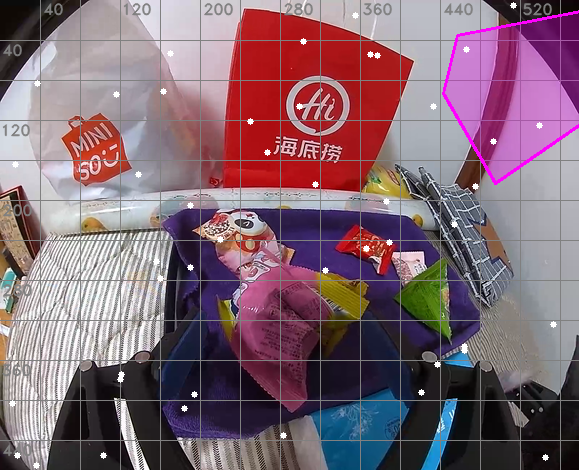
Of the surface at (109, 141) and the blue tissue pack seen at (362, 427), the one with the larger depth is the surface at (109, 141).
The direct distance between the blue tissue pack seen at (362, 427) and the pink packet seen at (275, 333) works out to eight centimetres.
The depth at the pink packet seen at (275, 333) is thirteen centimetres.
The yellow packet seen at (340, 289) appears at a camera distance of fifteen centimetres.
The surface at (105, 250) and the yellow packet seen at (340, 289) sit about twenty-six centimetres from each other.
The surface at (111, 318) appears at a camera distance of sixteen centimetres.
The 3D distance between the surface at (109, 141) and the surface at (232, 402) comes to twenty-eight centimetres.
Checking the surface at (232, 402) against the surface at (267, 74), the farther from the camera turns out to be the surface at (267, 74).
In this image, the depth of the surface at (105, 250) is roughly twenty centimetres.
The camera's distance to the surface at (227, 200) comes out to twenty-four centimetres.
